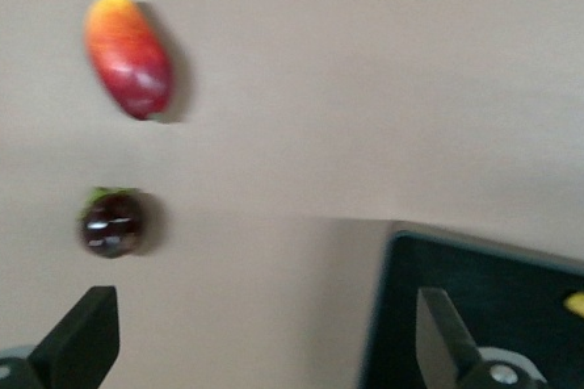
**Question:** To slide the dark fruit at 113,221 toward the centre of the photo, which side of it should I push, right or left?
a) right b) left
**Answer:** b

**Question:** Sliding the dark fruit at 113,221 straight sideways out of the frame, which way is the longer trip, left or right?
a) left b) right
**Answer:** b

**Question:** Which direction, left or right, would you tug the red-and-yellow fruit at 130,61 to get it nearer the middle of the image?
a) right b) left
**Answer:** a

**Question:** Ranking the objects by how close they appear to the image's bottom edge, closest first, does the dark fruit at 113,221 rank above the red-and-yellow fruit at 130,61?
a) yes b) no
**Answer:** a

